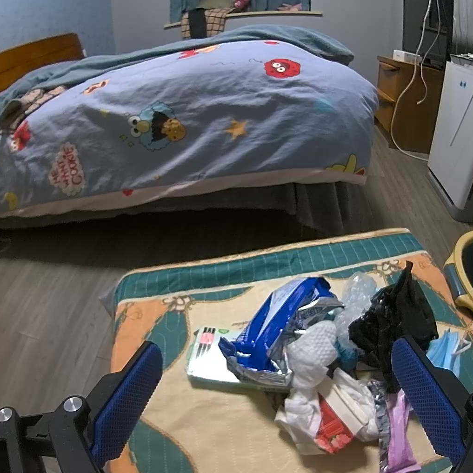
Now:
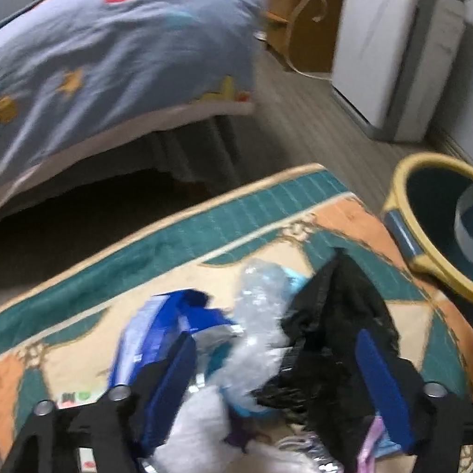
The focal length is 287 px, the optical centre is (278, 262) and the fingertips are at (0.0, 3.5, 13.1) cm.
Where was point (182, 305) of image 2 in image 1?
[316, 284]
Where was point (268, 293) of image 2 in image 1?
[365, 291]
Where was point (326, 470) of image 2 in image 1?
[379, 401]
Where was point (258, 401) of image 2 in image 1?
[351, 337]
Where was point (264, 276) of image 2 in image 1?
[364, 283]
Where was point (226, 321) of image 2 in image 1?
[339, 299]
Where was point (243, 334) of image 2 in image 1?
[348, 307]
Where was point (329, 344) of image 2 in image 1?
[397, 309]
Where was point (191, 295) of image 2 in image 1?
[322, 280]
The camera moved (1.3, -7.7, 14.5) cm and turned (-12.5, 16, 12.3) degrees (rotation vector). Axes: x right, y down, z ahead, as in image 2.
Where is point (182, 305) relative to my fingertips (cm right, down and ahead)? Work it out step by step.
Match in image 1: (316, 284)
Lens distortion: small
Corrected for the turn = (316, 284) rotated by (12.5, -16, -12.3) degrees = (233, 221)
Disparity in y = 221 - 305 = -84 px
Pixels from centre = 221 - 262 = -41 px
Depth = (focal length * move down - pixels from centre * move ahead) / disparity = (287 * (-7.7) - (-41) * 14.5) / (-84) = (-2209.9 - (-594.5)) / (-84) = -1615.4 / (-84) = 19.2 cm
Right of the camera ~ -6.8 cm
Down from the camera ~ 3.1 cm
Offset = (right, down, depth) - fingertips = (-6.8, 3.1, 19.2) - (0.0, 3.5, 13.1) = (-6.8, -0.4, 6.1) cm
If I closed now, would that point be between the fingertips? no
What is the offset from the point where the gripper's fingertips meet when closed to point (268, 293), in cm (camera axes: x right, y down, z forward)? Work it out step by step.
Match in image 1: (365, 291)
Lens distortion: small
Corrected for the turn = (365, 291) rotated by (12.5, -16, -12.3) degrees = (280, 218)
Disparity in y = 218 - 293 = -75 px
Pixels from centre = 218 - 262 = -44 px
Depth = (focal length * move down - pixels from centre * move ahead) / disparity = (287 * (-7.7) - (-44) * 14.5) / (-75) = (-2209.9 - (-638)) / (-75) = -1571.9 / (-75) = 21.0 cm
Right of the camera = (x - centre x) * depth / focal length = (268 - 278) * 21.0 / 287 = -0.7 cm
Down from the camera = (y - centre y) * depth / focal length = (293 - 262) * 21.0 / 287 = 2.3 cm
Offset = (right, down, depth) - fingertips = (-0.7, 2.3, 21.0) - (0.0, 3.5, 13.1) = (-0.7, -1.2, 7.9) cm
If I closed now, would that point be between the fingertips? no
